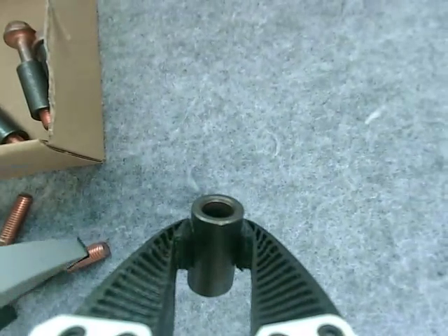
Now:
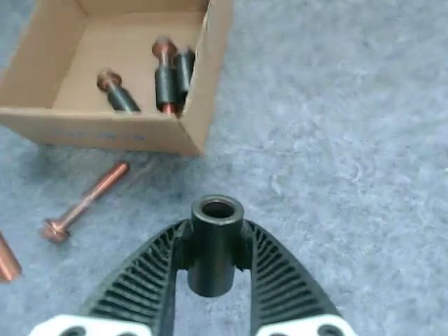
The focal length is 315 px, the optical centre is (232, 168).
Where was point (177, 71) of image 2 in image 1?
[43, 64]
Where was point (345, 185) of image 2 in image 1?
[266, 162]
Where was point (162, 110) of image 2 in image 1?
[40, 119]
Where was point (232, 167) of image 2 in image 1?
[141, 170]
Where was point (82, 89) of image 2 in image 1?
out of view
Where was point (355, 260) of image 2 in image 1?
[290, 244]
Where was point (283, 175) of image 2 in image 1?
[197, 167]
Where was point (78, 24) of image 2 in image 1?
out of view
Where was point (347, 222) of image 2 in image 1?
[275, 203]
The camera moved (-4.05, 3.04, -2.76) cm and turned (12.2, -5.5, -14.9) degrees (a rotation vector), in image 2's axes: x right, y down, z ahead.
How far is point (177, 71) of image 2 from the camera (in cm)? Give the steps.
Match in image 1: (43, 64)
Lens distortion: small
With the camera's turn undone = (43, 64) rotated by (-12.2, 5.5, 14.9) degrees = (112, 101)
Disparity in x = 112 - 177 = -65 px
Pixels from centre = 112 - 232 = -120 px
Depth = (focal length * move right - pixels from centre * move ahead) / disparity = (315 * (-4.05) - (-120) * (-2.76)) / (-65) = (-1275.75 - 331.2) / (-65) = -1606.95 / (-65) = 24.7 cm
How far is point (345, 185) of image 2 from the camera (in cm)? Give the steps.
Match in image 1: (266, 162)
Lens distortion: small
With the camera's turn undone = (266, 162) rotated by (-12.2, 5.5, 14.9) degrees = (289, 243)
Disparity in y = 243 - 185 = 58 px
Pixels from centre = 243 - 168 = 75 px
Depth = (focal length * move down - pixels from centre * move ahead) / disparity = (315 * 3.04 - 75 * (-2.76)) / 58 = (957.6 - (-207)) / 58 = 1164.6 / 58 = 20.1 cm
